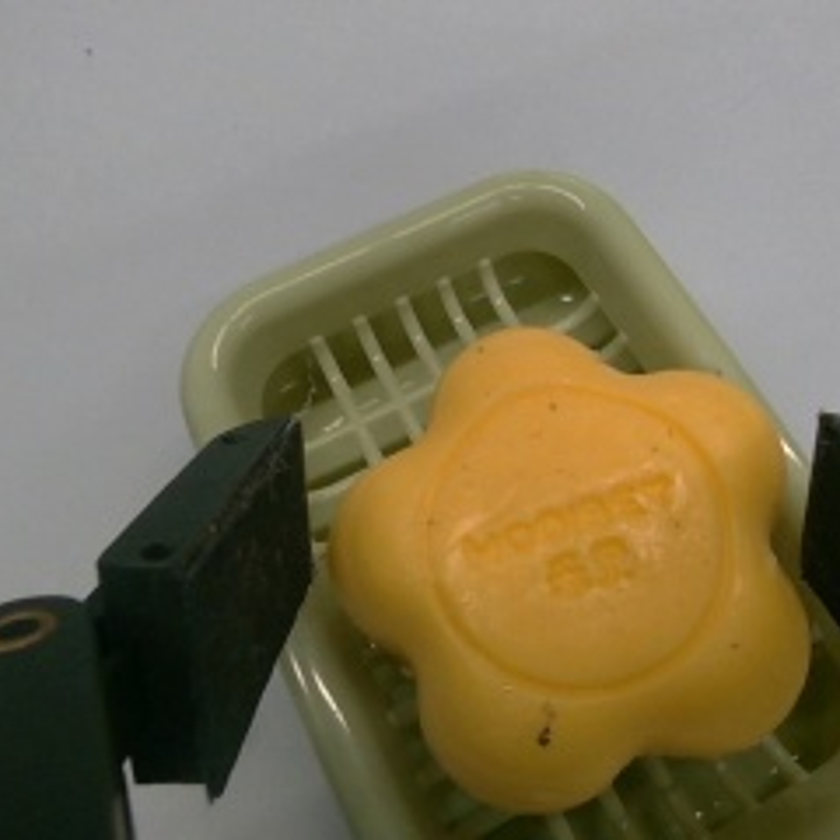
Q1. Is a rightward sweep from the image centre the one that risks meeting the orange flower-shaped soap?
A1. yes

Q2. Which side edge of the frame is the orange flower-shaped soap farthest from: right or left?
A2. left

